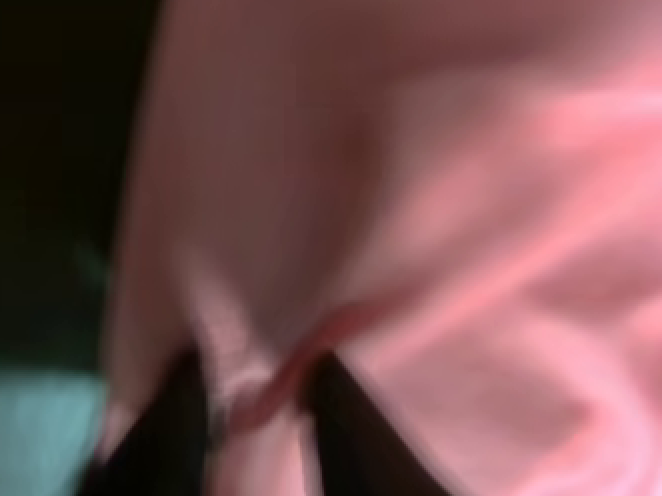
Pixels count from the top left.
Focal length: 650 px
**Question:** If the jaws kept going straight ahead, would they pass within 20 mm of the pink cloth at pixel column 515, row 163?
**Answer:** no

**Question:** Forward gap along the gripper's pointing direction between gripper tips and the pink cloth? Tell me briefly.
**Answer:** Estimated 22 mm.

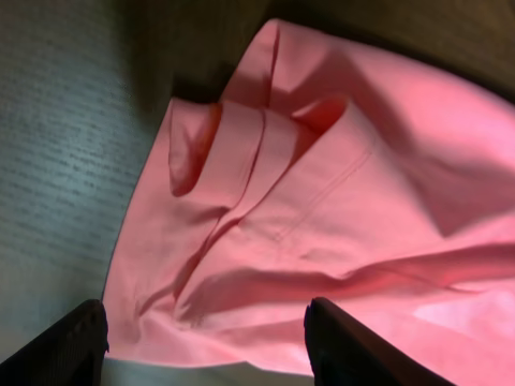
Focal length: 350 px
**Question:** If the jaws kept going straight ahead, would they pass within 38 mm of the pink cloth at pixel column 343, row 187?
**Answer:** no

**Question:** Forward gap along the gripper's pointing direction between gripper tips and the pink cloth? Tell me briefly.
**Answer:** Estimated 57 mm.

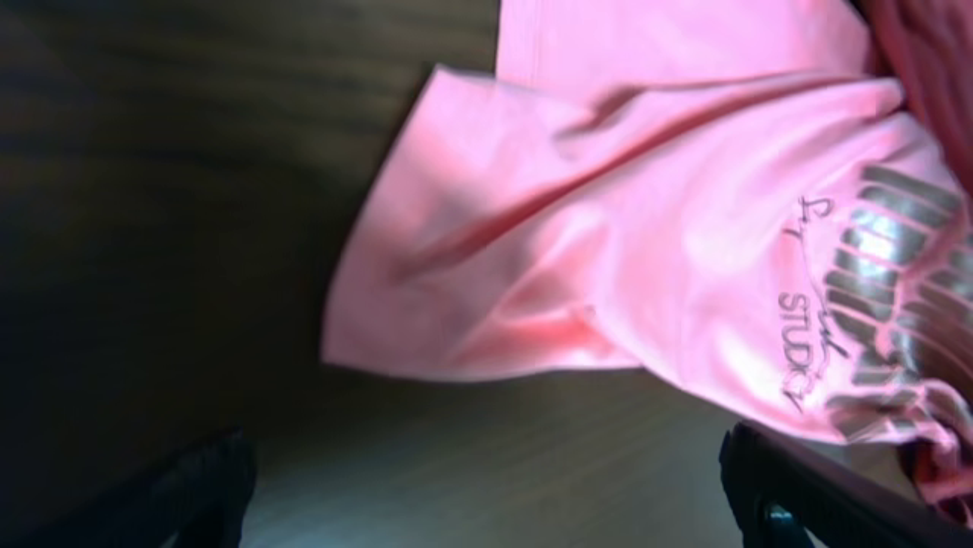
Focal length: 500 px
**Question:** If the jaws kept going straight ahead, would they pass within 30 mm of the pink cloth at pixel column 666, row 204?
**Answer:** no

**Question:** Forward gap along the gripper's pointing direction between gripper tips and the pink cloth at pixel column 666, row 204? Tell me briefly.
**Answer:** Estimated 119 mm.

